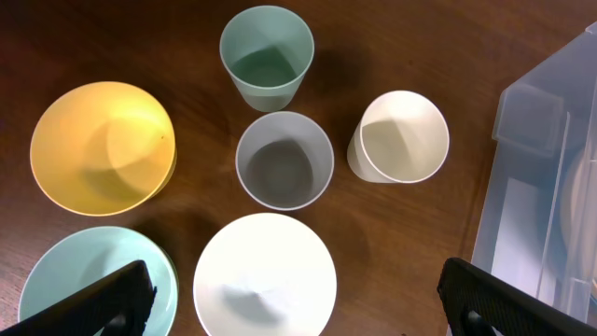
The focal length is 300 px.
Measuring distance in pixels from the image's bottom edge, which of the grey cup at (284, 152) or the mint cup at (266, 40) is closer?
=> The grey cup.
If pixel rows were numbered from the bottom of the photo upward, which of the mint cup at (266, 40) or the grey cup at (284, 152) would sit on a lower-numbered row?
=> The grey cup.
